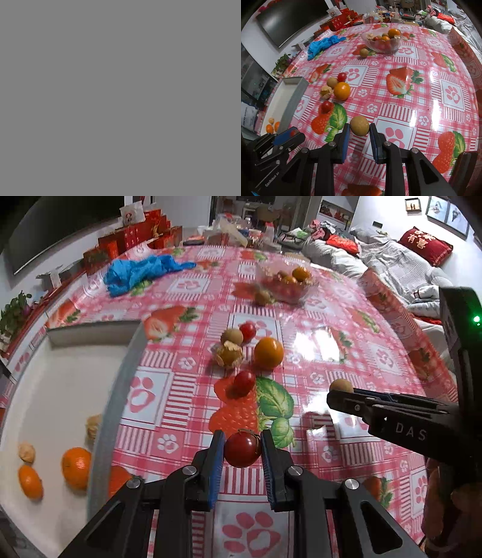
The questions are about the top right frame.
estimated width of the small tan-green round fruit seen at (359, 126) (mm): 24
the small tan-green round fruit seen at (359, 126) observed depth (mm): 109
